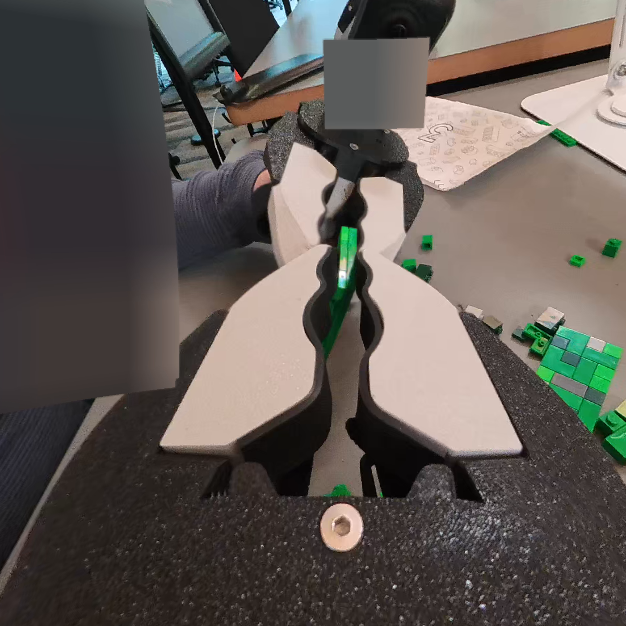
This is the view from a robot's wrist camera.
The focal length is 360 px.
[request] So how far away from us is the spot at pixel (531, 624) in this picture? (in centimeters)
[reply] Roughly 4.3 cm.
[request] So how far away from us is the spot at pixel (401, 287) in this picture? (in centimeters)
[reply] Roughly 10.1 cm.
[request] So how far away from us is the spot at pixel (368, 448) in this picture? (in centimeters)
[reply] Roughly 7.7 cm.
[request] So how far away from us is the spot at pixel (435, 245) in this picture? (in centimeters)
[reply] Roughly 28.7 cm.
[request] So how far away from us is the spot at pixel (565, 66) in this picture? (in centimeters)
[reply] Roughly 47.1 cm.
